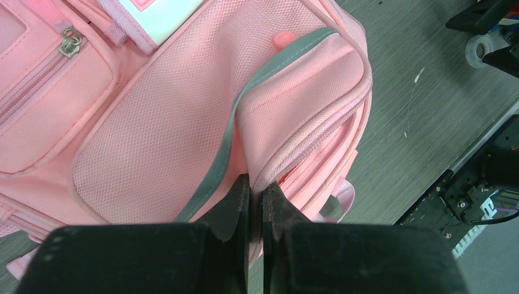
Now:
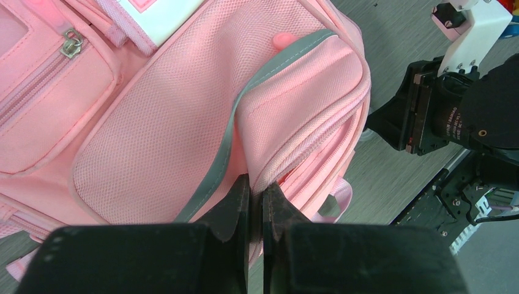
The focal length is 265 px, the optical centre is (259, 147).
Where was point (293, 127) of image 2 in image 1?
[294, 129]
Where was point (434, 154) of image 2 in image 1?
[439, 154]
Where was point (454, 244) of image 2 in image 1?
[458, 246]
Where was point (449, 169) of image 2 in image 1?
[454, 170]
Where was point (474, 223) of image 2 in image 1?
[478, 225]
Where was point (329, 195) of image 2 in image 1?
[331, 196]
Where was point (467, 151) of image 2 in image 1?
[472, 152]
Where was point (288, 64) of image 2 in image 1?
[290, 64]
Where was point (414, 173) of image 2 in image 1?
[418, 173]
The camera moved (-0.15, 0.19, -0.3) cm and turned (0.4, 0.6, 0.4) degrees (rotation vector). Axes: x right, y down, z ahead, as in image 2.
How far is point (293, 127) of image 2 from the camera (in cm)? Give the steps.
Same point in image 1: (294, 129)
Lens distortion: small
With the camera's turn undone = (294, 129) rotated by (-0.4, -0.6, -0.4) degrees = (291, 131)
Shift in y = 131 - 127 = 4 px, too small to triangulate
Depth ≈ 13.2 cm
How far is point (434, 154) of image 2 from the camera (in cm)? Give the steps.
Same point in image 1: (439, 154)
Lens distortion: small
With the camera's turn undone = (439, 154) rotated by (-0.4, -0.6, -0.4) degrees = (435, 155)
Shift in x = 435 - 434 = 1 px, too small to triangulate
Depth ≈ 42.0 cm
